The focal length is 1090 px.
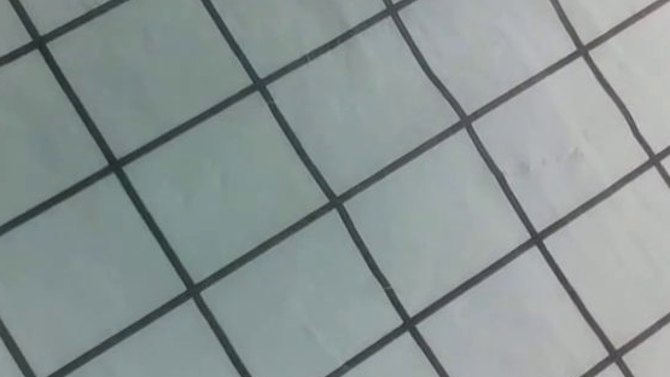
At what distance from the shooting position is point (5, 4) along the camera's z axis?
0.294m

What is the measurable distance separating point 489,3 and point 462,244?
0.255 ft

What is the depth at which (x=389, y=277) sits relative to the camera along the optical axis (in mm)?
316

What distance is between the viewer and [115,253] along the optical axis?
0.949 ft

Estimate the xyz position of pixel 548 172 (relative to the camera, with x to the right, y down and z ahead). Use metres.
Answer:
(0.064, -0.005, 0.343)

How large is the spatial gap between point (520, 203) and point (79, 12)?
0.142 m

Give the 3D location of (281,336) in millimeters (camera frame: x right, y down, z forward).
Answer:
(-15, 41, 301)

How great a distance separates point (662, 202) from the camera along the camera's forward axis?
1.162ft

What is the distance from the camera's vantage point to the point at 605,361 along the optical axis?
334 mm

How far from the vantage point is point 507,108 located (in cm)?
34.3

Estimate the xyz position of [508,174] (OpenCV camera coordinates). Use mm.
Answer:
(51, -4, 338)

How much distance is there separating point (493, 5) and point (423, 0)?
0.023m

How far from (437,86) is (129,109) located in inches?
3.73

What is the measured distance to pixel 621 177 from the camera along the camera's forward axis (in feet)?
1.152

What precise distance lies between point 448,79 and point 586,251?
66 mm

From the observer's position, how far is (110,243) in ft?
0.949

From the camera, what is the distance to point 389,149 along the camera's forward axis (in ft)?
1.068
